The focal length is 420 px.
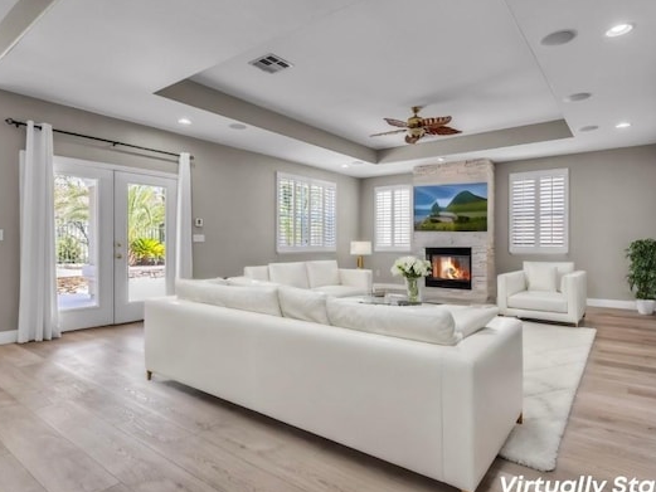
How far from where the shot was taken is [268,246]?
295 inches

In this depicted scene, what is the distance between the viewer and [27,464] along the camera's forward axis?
81.5 inches

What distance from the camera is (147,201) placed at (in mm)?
5788

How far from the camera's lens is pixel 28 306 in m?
4.55

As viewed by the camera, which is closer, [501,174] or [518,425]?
[518,425]

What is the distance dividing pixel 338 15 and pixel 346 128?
3.35m

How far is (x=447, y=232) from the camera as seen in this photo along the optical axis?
8344 millimetres

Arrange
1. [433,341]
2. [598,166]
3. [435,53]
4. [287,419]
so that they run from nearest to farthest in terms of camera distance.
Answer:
[433,341]
[287,419]
[435,53]
[598,166]

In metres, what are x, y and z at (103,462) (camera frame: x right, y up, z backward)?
(-1.13, -1.09, -2.09)

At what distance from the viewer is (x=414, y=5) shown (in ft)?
10.9

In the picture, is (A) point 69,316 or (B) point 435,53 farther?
(A) point 69,316

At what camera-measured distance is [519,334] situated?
2402mm

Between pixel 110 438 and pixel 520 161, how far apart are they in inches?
309

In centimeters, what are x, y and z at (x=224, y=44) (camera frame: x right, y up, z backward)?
(-83, 163, -341)

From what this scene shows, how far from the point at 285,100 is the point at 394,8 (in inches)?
95.2

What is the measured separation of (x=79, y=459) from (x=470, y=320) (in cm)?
212

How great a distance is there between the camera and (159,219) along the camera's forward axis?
5.93 m

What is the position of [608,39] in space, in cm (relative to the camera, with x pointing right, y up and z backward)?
(213, 157, -322)

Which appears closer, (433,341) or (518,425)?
(433,341)

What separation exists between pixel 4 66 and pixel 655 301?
8.75 meters

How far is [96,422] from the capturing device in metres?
2.56

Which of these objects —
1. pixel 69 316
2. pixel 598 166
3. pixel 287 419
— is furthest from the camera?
pixel 598 166

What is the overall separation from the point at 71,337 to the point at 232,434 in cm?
333
